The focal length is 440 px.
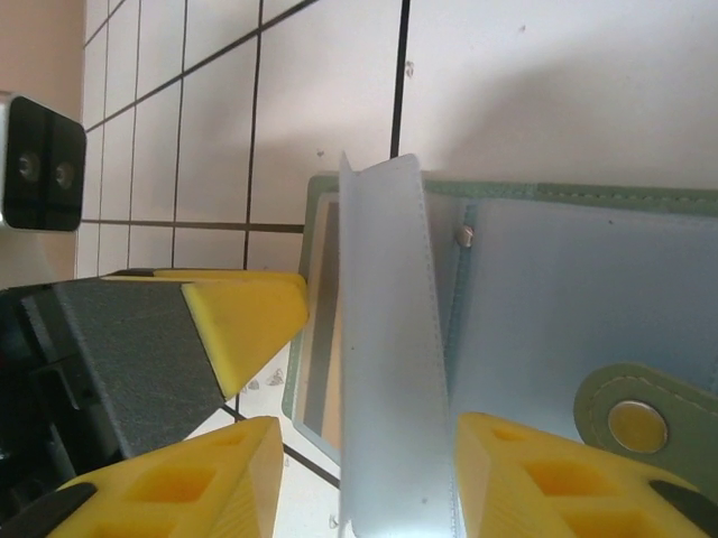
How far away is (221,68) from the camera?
254 mm

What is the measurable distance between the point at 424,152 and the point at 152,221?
0.260 metres

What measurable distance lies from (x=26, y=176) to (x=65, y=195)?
21mm

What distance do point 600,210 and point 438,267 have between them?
48mm

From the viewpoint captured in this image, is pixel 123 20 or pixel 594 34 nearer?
pixel 594 34

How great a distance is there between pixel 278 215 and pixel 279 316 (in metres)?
0.080

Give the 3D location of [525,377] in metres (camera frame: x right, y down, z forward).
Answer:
(0.044, 0.027, 0.116)

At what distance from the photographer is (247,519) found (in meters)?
0.070

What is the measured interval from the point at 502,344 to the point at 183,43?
0.292 metres

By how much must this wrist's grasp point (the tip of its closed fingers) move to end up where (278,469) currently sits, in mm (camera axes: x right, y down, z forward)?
(-19, 7, 1)

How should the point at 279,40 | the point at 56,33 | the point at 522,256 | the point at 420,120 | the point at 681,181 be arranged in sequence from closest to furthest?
the point at 681,181 < the point at 522,256 < the point at 420,120 < the point at 279,40 < the point at 56,33

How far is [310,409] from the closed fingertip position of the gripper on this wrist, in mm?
87

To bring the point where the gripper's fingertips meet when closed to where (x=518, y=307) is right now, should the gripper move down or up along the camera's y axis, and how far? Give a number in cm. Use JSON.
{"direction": "up", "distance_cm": 2.5}

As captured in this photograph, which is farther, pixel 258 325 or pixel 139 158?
pixel 139 158

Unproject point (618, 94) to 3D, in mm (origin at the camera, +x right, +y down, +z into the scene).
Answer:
(61, -42, 104)

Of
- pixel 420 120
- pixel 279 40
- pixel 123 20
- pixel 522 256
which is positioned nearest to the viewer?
pixel 522 256

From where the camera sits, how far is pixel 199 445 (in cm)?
7.6

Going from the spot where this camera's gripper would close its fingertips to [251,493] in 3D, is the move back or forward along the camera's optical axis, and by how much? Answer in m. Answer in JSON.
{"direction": "back", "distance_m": 0.020}

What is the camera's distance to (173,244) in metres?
0.303

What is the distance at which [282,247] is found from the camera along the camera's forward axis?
20.5 cm

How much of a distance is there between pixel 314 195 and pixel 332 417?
0.090 m

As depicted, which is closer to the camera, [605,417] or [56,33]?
[605,417]

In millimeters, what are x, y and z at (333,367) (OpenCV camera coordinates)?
(-9, 34, 164)

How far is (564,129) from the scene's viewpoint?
4.44 inches

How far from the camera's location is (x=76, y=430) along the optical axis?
0.128m

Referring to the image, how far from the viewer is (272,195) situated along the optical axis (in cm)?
21.2

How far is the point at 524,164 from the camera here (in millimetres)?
121
